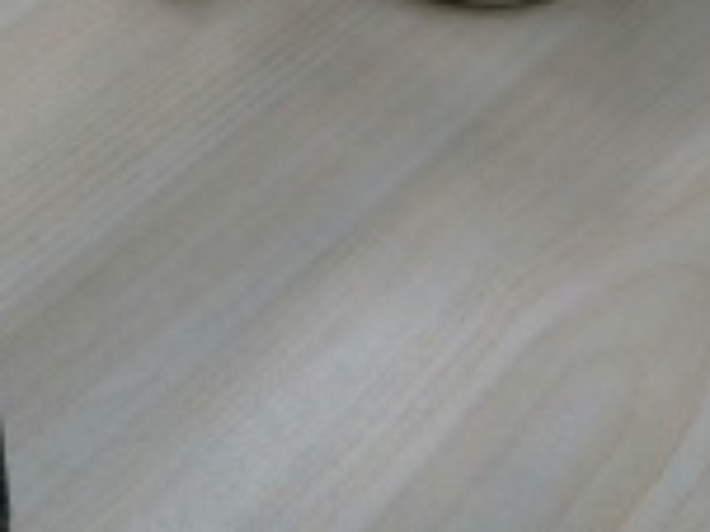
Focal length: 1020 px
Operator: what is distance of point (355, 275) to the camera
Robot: That's 0.165 m.
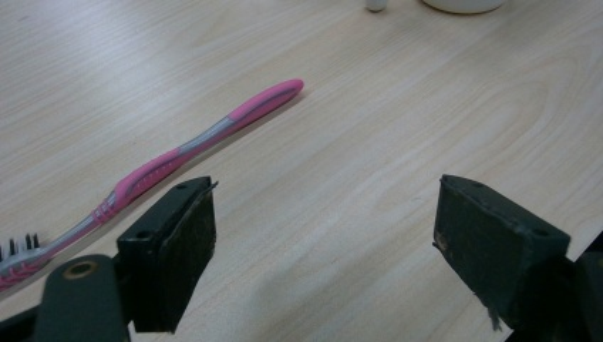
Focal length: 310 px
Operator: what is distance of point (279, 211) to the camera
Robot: That's 0.149 m.
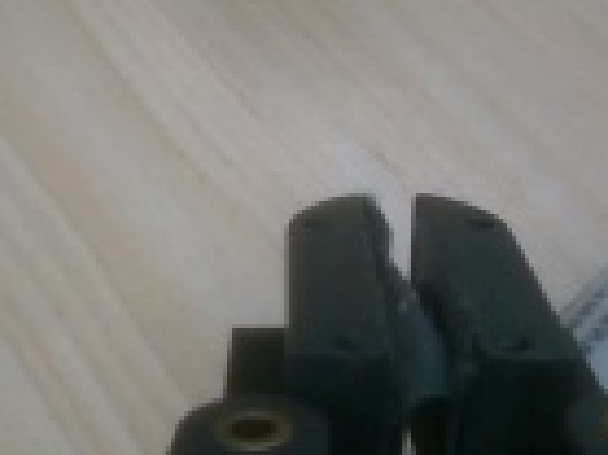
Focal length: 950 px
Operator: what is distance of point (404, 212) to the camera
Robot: That's 0.141 m.
